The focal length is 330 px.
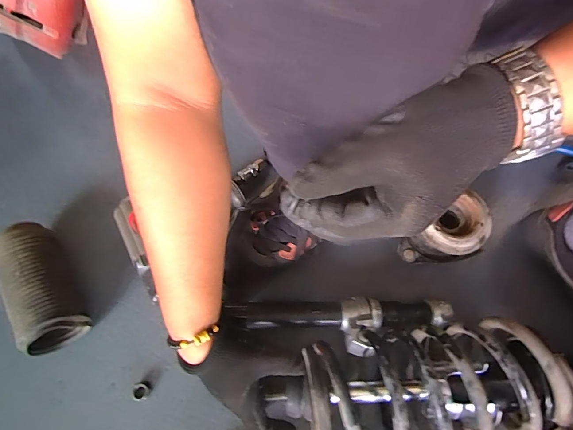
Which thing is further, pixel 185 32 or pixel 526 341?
pixel 526 341

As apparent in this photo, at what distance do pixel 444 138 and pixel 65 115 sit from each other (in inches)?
27.94

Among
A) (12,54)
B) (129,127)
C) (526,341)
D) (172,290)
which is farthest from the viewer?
(12,54)

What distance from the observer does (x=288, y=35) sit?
136 millimetres

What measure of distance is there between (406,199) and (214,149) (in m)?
0.187

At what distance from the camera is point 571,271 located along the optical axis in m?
0.418

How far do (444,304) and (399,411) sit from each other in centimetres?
17.0

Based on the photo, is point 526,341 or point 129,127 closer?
point 129,127

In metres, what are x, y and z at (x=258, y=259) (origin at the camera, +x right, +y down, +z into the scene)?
(-0.036, 0.057, 0.425)

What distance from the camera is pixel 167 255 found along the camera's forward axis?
0.991ft

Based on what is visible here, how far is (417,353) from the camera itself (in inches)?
12.94

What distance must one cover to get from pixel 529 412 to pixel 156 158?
41.3 cm

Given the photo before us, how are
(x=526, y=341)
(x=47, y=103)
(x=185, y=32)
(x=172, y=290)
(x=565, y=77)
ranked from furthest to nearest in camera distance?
(x=47, y=103) > (x=526, y=341) > (x=172, y=290) > (x=185, y=32) > (x=565, y=77)

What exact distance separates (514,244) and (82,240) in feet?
2.139

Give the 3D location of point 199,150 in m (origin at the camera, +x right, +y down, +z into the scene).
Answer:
(-0.078, -0.058, 0.294)

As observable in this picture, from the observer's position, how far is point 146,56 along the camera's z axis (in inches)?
9.40

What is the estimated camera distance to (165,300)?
0.316m

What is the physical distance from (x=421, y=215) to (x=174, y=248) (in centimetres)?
21.4

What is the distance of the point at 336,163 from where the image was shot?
0.190m

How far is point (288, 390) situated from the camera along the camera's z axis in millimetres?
360

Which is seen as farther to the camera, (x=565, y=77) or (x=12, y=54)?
(x=12, y=54)

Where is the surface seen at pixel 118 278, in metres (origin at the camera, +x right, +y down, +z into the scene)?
(-0.241, 0.091, 0.471)

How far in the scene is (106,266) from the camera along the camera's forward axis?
473mm
